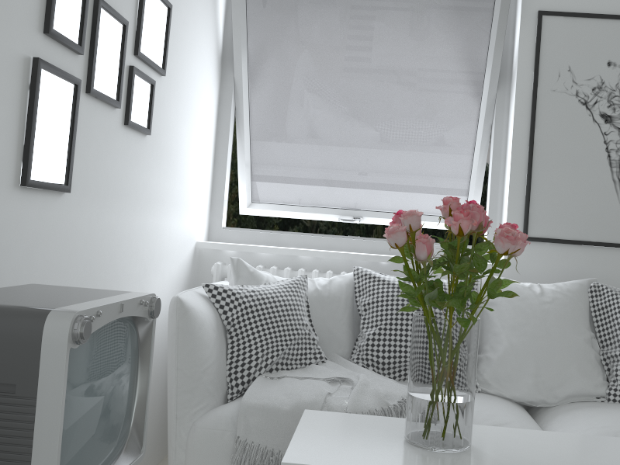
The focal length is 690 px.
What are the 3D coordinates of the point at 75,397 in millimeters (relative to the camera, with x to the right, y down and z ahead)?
(-380, 267, 1145)

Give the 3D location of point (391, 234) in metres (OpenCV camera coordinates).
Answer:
(0.19, 0.01, 1.56)

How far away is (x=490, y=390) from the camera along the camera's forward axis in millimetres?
2545

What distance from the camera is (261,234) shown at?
3.40m

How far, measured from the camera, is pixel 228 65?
3.43m

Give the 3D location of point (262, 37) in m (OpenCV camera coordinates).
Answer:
(-0.23, -0.95, 3.34)

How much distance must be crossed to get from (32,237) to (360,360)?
1366 mm

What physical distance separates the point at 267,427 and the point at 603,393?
50.1 inches

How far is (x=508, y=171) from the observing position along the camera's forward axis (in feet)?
10.4

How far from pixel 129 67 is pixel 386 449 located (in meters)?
1.44

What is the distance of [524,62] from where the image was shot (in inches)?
124

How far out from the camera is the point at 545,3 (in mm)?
3134

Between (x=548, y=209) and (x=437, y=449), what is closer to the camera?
(x=437, y=449)

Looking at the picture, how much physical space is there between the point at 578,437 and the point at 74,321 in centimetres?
135

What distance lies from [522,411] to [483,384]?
191 millimetres

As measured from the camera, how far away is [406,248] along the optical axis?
5.67 ft

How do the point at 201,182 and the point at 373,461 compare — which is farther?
the point at 201,182

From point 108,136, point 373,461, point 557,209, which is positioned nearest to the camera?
point 373,461

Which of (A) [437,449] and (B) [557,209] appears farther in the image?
(B) [557,209]

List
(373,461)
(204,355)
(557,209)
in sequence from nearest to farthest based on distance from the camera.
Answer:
1. (373,461)
2. (204,355)
3. (557,209)

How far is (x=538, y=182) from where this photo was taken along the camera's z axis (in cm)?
312

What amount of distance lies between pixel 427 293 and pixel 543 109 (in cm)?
187

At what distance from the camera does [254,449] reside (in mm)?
2131
